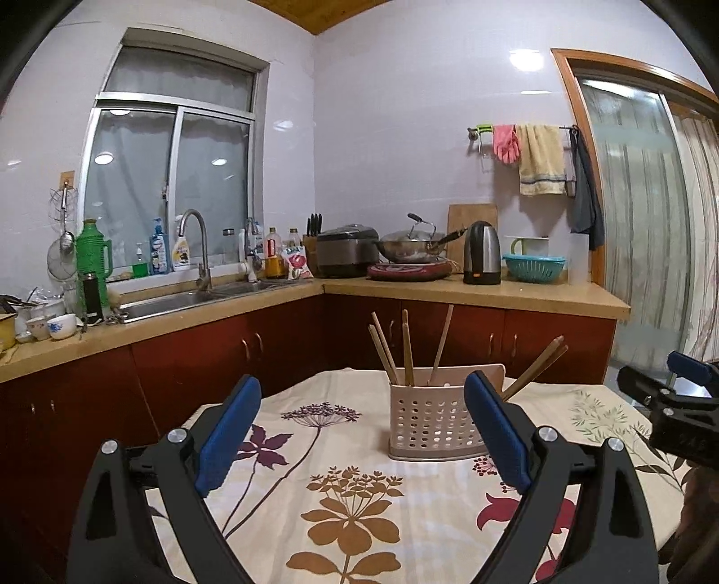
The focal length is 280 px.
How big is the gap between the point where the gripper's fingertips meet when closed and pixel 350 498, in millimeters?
310

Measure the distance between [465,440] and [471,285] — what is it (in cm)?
66.1

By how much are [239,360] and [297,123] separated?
1631mm

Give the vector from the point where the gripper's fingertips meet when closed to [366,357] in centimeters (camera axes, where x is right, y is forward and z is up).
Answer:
(2.4, 95.5, -18.4)

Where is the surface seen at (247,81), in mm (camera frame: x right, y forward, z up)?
(-816, 1371, 1588)

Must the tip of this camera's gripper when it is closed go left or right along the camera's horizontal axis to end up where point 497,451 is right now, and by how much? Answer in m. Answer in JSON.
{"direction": "right", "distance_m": 0.050}

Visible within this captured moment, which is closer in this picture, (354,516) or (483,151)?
(354,516)

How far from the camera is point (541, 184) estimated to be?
3.070ft

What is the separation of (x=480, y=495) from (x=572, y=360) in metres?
0.593

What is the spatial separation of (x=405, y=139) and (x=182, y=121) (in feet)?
4.285

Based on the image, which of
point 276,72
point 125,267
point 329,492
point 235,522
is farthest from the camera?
point 276,72

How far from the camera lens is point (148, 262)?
98.4cm

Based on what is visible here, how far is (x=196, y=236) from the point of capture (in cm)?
121.5

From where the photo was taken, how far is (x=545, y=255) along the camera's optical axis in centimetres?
95.2

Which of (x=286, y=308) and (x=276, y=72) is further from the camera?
(x=276, y=72)

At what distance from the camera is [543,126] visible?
34.05 inches

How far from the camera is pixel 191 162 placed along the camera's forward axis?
3.965 ft

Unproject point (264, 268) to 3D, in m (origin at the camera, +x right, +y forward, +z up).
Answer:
(-0.507, 1.380, 0.180)

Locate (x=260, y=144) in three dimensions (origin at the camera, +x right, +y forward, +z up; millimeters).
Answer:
(-623, 1430, 982)

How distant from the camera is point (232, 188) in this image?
4.818ft

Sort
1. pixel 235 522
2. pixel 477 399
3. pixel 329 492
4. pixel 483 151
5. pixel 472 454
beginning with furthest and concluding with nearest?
pixel 483 151 > pixel 472 454 > pixel 329 492 > pixel 235 522 > pixel 477 399

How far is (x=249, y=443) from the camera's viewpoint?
0.435 m

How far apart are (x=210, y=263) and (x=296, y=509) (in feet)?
4.643

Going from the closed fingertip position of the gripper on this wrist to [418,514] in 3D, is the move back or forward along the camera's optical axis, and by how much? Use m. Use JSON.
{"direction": "forward", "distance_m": 0.152}

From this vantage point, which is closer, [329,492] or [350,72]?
[329,492]

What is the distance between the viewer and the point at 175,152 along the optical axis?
1063 millimetres

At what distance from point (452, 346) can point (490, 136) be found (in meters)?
1.036
